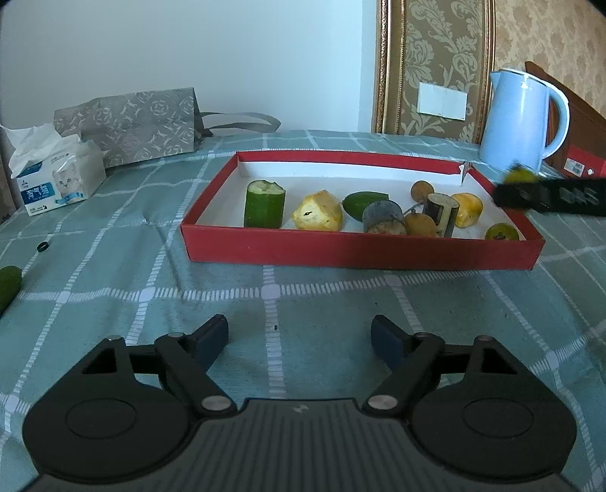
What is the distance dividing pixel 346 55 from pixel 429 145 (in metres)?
0.347

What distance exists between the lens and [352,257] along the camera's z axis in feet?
0.659

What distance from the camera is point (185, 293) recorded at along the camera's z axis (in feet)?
0.611

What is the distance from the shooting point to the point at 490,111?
1.525ft

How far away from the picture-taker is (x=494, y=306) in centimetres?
17.7

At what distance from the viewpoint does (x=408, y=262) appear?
202mm

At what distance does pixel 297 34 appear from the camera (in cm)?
58.7

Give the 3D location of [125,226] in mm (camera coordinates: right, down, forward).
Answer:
(-185, -27, 257)

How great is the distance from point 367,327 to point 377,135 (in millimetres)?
550

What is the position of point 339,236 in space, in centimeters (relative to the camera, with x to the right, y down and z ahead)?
(2.6, -1.1, 18.9)

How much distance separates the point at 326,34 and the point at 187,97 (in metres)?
0.460

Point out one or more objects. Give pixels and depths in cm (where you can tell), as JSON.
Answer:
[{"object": "small green fruit", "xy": [502, 232], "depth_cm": 20.3}, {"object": "light blue kettle", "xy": [521, 119], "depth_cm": 40.6}, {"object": "tissue pack", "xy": [57, 174]}, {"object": "small black ring", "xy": [43, 248]}, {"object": "red tray", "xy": [341, 248], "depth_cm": 19.6}, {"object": "cucumber chunk", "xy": [264, 203], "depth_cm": 23.0}]

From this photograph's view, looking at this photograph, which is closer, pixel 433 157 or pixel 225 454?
pixel 225 454

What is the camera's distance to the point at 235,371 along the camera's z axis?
140 millimetres

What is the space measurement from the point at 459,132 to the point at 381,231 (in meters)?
0.746

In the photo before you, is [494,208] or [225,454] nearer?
[225,454]

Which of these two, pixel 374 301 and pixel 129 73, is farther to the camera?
pixel 129 73

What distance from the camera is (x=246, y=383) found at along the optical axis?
0.135 m
